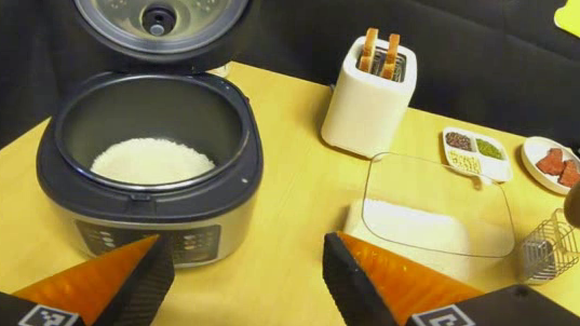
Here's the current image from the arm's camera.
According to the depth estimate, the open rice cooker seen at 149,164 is 0.411m from the camera.
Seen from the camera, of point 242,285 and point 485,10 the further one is point 485,10.
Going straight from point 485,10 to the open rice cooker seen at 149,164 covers 0.772m.
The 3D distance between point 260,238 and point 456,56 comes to 0.645m.
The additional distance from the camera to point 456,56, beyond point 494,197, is 0.167m.
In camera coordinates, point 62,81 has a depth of 0.867m.
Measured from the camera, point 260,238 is 0.433m away.
